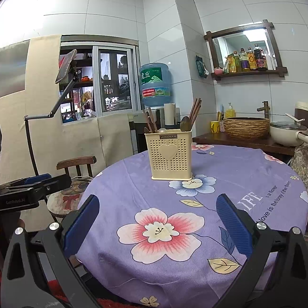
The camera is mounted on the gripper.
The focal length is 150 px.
Q1. Tell me how far into the scene the point at 68,122 sits, measured from the camera. (in inches)
A1. 41.9 inches.

Q2. For this image, determine the depth of the point at 136,137. (in inches)
A2. 54.0 inches.

Q3. Quick one: depth of the point at 248,99 (inches)?
A3. 42.0 inches.

Q4. Tell me the distance between the camera and the spoon at 185,123. (in inches)
A4. 16.9 inches.

Q5. Give the depth of the point at 133,36 relative to the camera. (in inches)
A5. 46.1 inches.

Q6. What's farther from the viewpoint: the point at 79,110 or the point at 221,147?
A6. The point at 79,110.

Q7. Give me the depth of the point at 103,33. (in inches)
A7. 38.2 inches.

Q8. How far from the spoon at 185,123 is the point at 103,33 (inches)?
A8. 52.2 inches.

